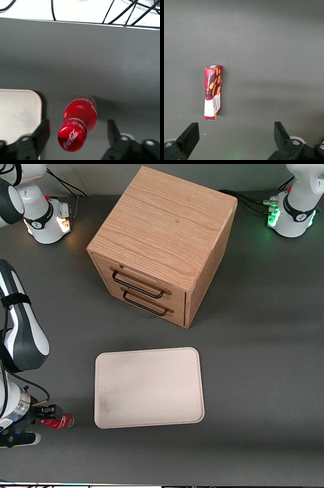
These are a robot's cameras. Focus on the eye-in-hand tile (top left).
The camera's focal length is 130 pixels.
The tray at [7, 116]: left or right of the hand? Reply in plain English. Left, no doubt.
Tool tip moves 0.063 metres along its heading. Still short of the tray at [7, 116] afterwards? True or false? true
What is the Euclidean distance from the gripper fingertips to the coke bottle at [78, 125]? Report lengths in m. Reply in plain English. I'd put it at 0.023 metres.
